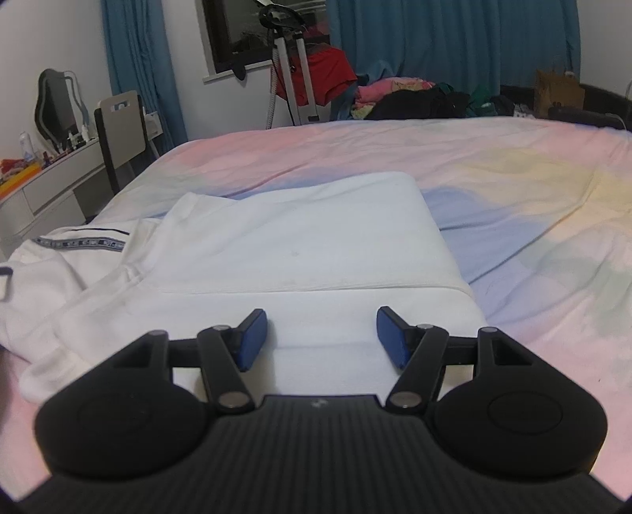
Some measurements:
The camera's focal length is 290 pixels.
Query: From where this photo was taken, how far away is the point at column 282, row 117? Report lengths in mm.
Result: Around 1637 mm.
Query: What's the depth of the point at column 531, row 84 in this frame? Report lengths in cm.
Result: The camera is 113 cm from the point at column 531, row 84.
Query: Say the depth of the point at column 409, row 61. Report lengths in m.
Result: The camera is 1.23 m from the point at column 409, row 61.
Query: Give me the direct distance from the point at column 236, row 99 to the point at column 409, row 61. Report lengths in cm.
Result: That's roughly 104 cm.
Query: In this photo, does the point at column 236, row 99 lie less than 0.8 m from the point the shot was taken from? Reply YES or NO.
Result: NO
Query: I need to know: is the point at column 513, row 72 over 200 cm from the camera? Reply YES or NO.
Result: NO
